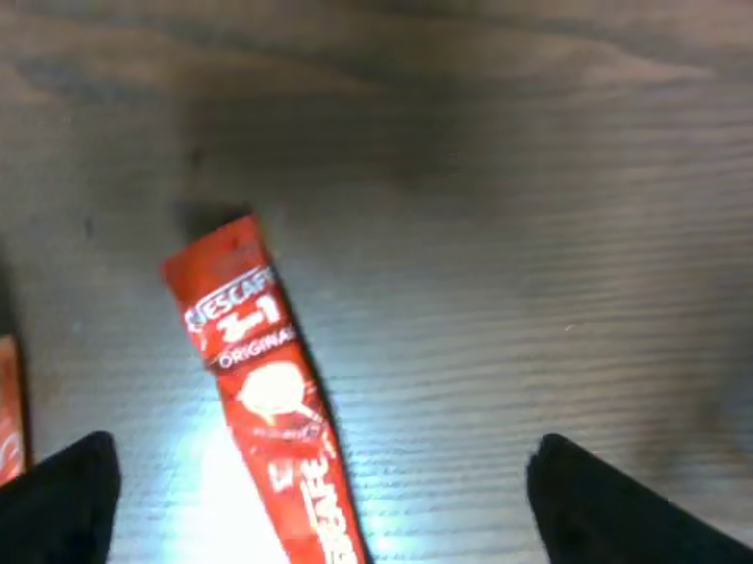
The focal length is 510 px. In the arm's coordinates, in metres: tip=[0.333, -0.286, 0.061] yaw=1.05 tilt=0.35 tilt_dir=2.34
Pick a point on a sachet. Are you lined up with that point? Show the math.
Sachet: pixel (264, 378)
Going straight down, the gripper lands at: (297, 368)
Error right in the image ≈ -0.010 m
Error up in the image ≈ -0.002 m
Image right, in the arm's axes = (cos(yaw), sin(yaw)) = (cos(1.05), sin(1.05)) = (0.498, 0.867)
Image up, in the arm's axes = (-sin(yaw), cos(yaw)) = (-0.867, 0.498)
Move = error right × image right + error up × image up = -0.010 × (0.498, 0.867) + (-0.002) × (-0.867, 0.498) = (-0.003, -0.010) m
Goal = tip + move = (0.333, -0.286) + (-0.003, -0.010) = (0.330, -0.296) m
Length of the move = √((-0.003)² + (-0.010)²) = 0.010 m
Lined up (within 0.02 m)? 0.010 < 0.02, so yes
